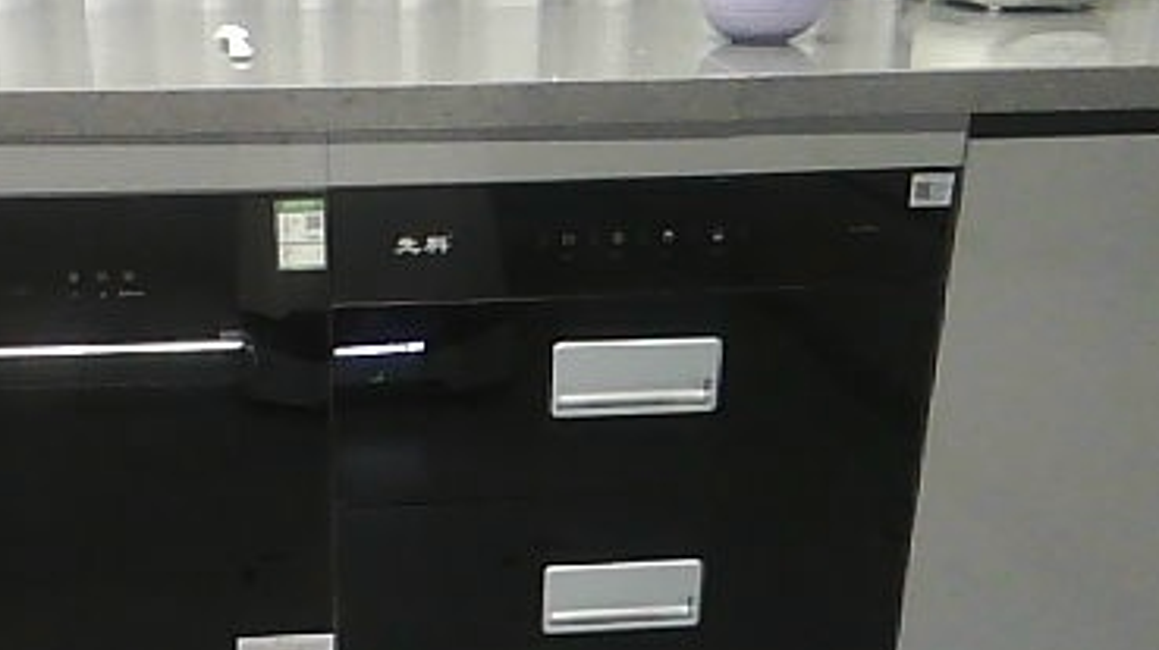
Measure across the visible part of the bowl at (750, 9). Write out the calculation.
Physical size ≈ 11.8 cm
Opposite edges: (705, 9), (827, 9)
Apparent size = 827 − 705 = 122 px
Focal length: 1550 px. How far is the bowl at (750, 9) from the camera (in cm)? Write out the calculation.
Distance from the camera = focal length × physical size / apparent size = 1550 × 11.8 / 122 = 149.9 cm
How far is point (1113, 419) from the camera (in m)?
1.558
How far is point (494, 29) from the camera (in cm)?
169.9
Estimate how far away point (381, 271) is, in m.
1.420
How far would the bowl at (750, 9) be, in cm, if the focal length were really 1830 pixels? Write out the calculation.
Distance from the camera = focal length × physical size / apparent size = 1830 × 11.8 / 122 = 177.0 cm
